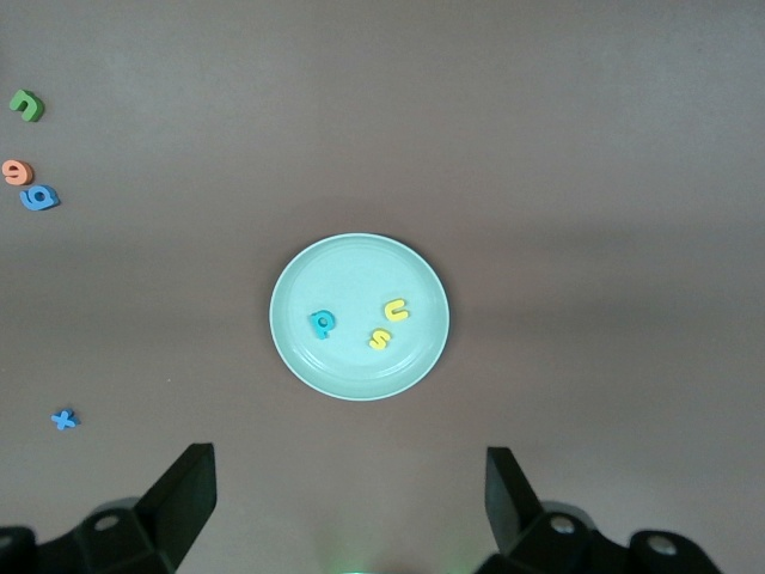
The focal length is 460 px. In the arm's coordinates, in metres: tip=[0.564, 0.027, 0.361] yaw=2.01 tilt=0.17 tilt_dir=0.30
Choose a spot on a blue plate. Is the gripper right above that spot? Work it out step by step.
Blue plate: at (354, 352)
Going straight down, the gripper lands at: (379, 253)
Error right in the picture ≈ -0.031 m
Error up in the picture ≈ -0.119 m
Picture right, in the arm's axes = (cos(yaw), sin(yaw)) = (cos(2.01), sin(2.01)) = (-0.425, 0.905)
Picture up, in the arm's axes = (-sin(yaw), cos(yaw)) = (-0.905, -0.425)
Move = error right · picture right + error up · picture up = -0.031 · (-0.425, 0.905) + (-0.119) · (-0.905, -0.425) = (0.121, 0.023) m
Target = tip + move = (0.564, 0.027) + (0.121, 0.023) = (0.685, 0.050) m
Distance to move = √(0.121² + 0.023²) = 0.123 m
Lined up (within 0.02 m)? 0.123 ≥ 0.02, so no
